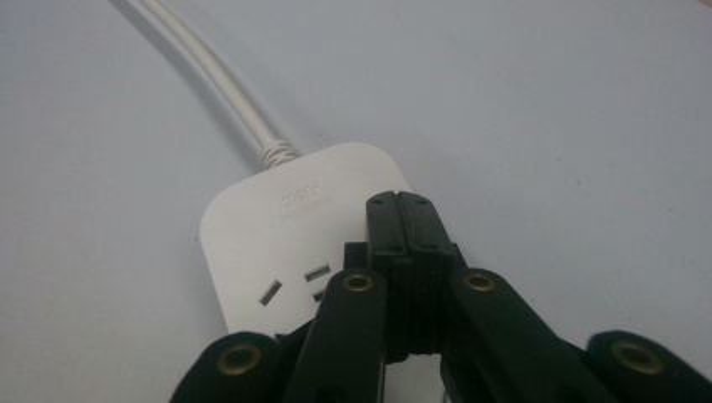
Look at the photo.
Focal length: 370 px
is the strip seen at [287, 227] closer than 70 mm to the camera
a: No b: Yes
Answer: a
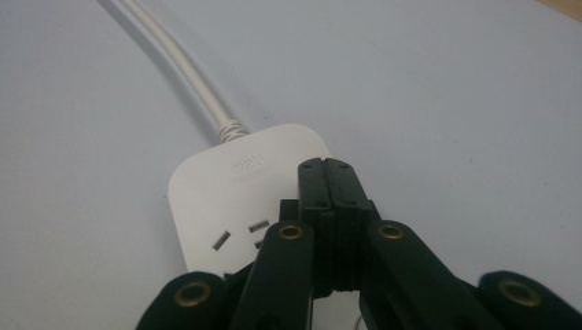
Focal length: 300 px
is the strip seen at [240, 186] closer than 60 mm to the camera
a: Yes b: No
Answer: b
